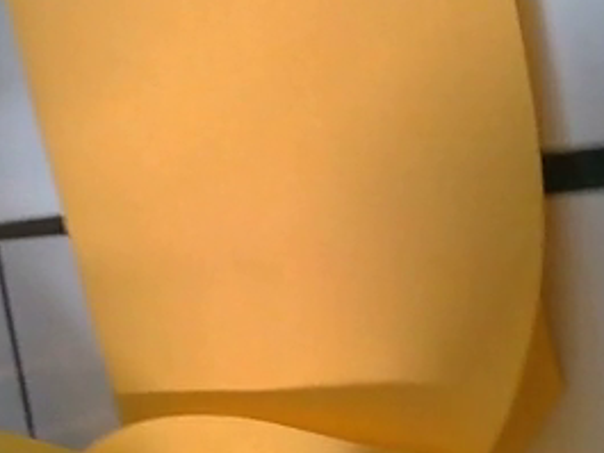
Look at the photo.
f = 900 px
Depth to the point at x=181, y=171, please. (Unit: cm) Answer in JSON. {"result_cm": 12.8}
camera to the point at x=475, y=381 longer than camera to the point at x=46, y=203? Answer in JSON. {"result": false}
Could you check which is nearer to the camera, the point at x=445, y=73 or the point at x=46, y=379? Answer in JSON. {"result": "point at x=445, y=73"}
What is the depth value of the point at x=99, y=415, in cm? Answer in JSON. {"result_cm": 16.9}
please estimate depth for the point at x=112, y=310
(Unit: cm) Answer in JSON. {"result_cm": 15.3}
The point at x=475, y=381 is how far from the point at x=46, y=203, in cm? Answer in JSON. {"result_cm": 10.4}
